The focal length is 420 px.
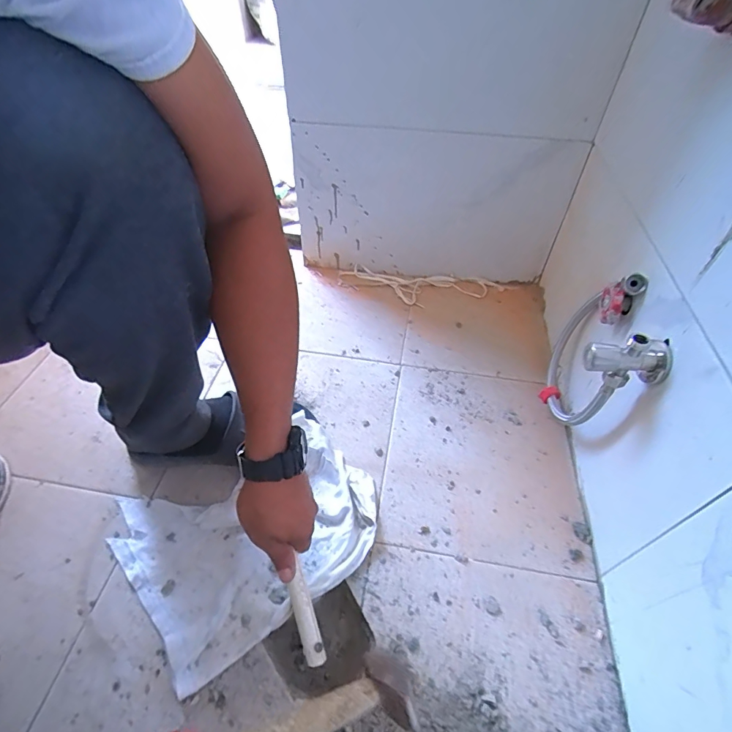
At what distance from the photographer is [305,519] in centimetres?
43.6

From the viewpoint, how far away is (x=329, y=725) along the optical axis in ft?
0.956

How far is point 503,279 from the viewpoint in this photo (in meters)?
0.888

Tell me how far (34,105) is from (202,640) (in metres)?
0.481

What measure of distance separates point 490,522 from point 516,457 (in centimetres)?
10.7

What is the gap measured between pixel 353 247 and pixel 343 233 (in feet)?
0.117

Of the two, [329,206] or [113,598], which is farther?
[329,206]

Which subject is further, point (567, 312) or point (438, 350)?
point (567, 312)

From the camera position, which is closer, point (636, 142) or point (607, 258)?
point (636, 142)

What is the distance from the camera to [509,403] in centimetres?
68.0

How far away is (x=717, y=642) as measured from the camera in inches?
12.74

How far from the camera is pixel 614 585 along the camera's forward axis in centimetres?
47.0

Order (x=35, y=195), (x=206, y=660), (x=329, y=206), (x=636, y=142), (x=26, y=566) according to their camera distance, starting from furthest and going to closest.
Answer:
1. (x=329, y=206)
2. (x=636, y=142)
3. (x=26, y=566)
4. (x=206, y=660)
5. (x=35, y=195)

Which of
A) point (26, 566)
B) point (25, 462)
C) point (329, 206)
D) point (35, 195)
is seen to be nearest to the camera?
point (35, 195)

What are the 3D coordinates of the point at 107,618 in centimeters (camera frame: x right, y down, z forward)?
(-28.8, 28.2, 46.9)

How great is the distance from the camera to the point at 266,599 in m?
0.480

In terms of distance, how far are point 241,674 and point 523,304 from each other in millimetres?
753

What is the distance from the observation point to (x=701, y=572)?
0.347 m

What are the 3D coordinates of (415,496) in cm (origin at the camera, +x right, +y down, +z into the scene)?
(6.7, 17.7, 57.2)

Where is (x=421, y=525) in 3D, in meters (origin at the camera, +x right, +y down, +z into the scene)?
(0.072, 0.207, 0.544)

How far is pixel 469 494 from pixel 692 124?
58.5 cm

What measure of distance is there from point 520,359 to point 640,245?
257 millimetres

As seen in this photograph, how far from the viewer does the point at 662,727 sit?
37.2 centimetres
